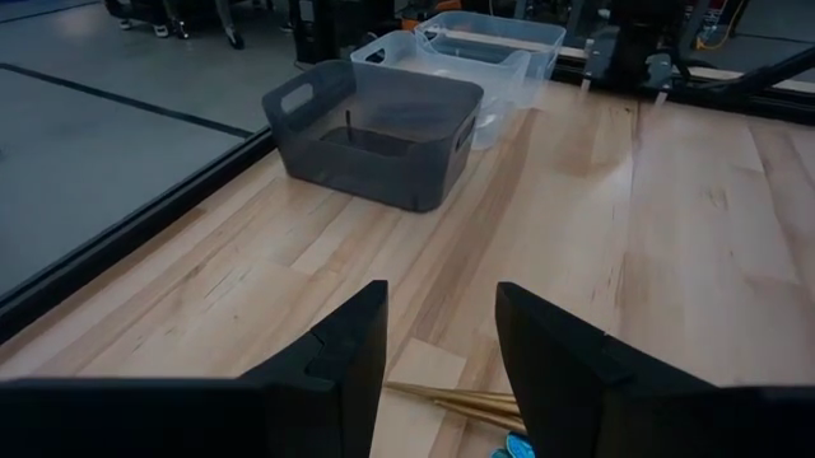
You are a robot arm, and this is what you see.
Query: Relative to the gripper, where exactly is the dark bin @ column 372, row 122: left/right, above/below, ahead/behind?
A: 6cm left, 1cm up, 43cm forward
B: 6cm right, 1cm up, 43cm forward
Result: A: 6cm left, 1cm up, 43cm forward
